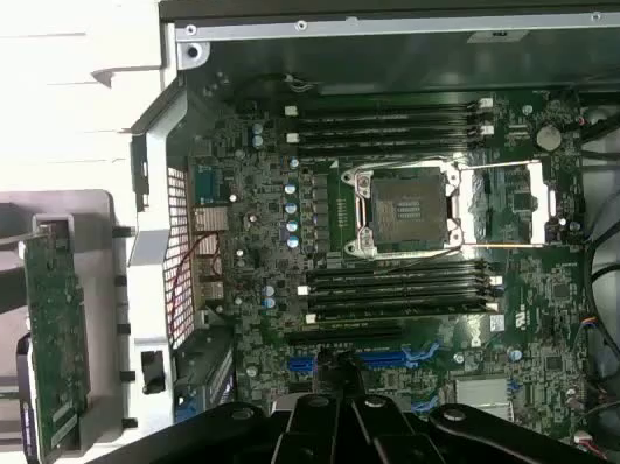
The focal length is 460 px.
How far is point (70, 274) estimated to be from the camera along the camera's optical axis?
1.111ft

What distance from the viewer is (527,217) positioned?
1.180 feet

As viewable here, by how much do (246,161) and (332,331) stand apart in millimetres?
148

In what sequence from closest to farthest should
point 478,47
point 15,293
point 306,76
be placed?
point 478,47, point 306,76, point 15,293

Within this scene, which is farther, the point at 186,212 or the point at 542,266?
the point at 542,266

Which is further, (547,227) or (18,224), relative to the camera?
(18,224)

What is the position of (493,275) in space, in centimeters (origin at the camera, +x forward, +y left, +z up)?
(36.0, -14.4, -3.4)

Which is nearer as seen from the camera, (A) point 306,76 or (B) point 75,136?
(A) point 306,76

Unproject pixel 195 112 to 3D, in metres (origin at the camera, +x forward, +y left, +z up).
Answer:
(0.252, 0.063, 0.066)

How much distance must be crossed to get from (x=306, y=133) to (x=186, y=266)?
0.134 m

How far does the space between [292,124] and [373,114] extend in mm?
63

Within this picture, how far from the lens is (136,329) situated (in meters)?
0.210

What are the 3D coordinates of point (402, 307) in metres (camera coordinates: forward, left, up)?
(0.360, -0.072, -0.059)

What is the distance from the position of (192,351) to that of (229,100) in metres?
0.184

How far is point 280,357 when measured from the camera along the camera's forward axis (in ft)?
1.191

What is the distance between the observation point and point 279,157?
0.355m

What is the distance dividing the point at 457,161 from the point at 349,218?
94mm

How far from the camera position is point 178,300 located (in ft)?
0.926

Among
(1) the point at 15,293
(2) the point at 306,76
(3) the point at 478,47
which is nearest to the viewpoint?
(3) the point at 478,47

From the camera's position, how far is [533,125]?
357mm

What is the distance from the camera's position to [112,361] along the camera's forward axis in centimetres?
37.7

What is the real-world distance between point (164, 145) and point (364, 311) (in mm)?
206

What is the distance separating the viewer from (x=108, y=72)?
21.2 centimetres
